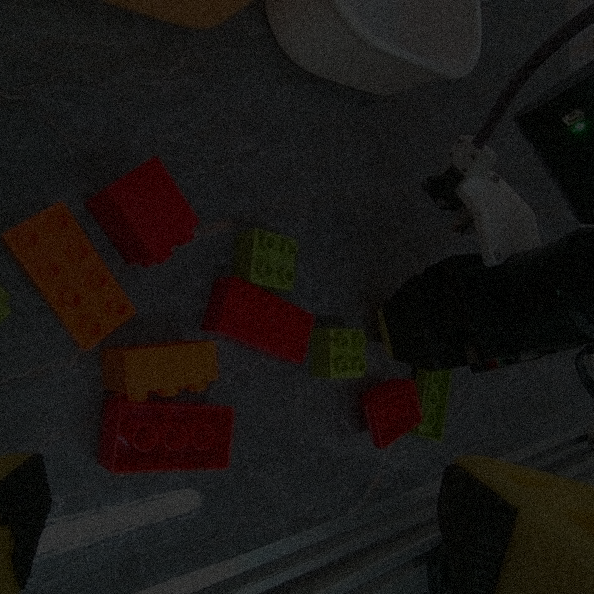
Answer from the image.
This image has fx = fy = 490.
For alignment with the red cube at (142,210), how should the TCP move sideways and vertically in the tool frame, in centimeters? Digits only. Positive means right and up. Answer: [-4.7, 1.1]
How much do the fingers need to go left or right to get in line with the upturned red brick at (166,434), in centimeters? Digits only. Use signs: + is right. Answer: -3.8
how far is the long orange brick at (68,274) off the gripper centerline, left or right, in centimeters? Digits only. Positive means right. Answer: -8.1
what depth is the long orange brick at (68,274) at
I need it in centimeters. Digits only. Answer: 22.2
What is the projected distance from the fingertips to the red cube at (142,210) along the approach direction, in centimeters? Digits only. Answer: 14.7
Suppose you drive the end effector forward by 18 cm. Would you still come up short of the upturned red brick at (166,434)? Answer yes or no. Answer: no
